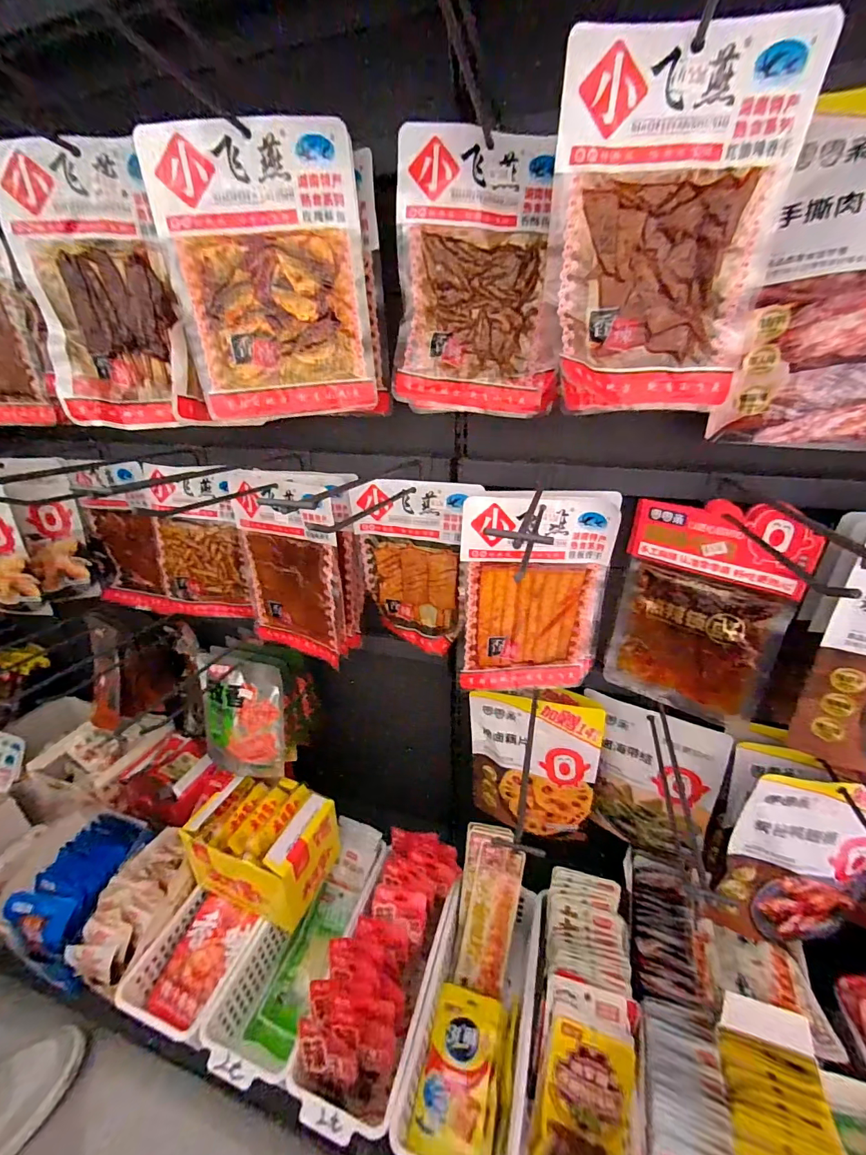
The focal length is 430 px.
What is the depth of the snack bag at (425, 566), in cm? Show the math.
Opposite edges: (427, 481), (427, 653)
Physical size ≈ 22.6 cm
Size in the image = 653 - 481 = 172 px
Distance from the camera = focal length × physical size / size in the image = 430 × 22.6 / 172 = 56.5 cm
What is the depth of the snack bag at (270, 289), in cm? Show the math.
Opposite edges: (249, 117), (281, 419)
Physical size ≈ 28.1 cm
Size in the image = √((281 - 249)² + (419 - 117)²) = 304 px
Distance from the camera = focal length × physical size / size in the image = 430 × 28.1 / 304 = 39.7 cm
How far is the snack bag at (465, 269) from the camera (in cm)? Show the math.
Opposite edges: (478, 126), (472, 414)
Physical size ≈ 26.4 cm
Size in the image = √((478 - 472)² + (414 - 126)²) = 288 px
Distance from the camera = focal length × physical size / size in the image = 430 × 26.4 / 288 = 39.4 cm
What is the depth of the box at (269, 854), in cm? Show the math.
Opposite edges: (198, 809), (326, 880)
Physical size ≈ 22.4 cm
Size in the image = √((326 - 198)² + (880 - 809)²) = 146 px
Distance from the camera = focal length × physical size / size in the image = 430 × 22.4 / 146 = 66.0 cm
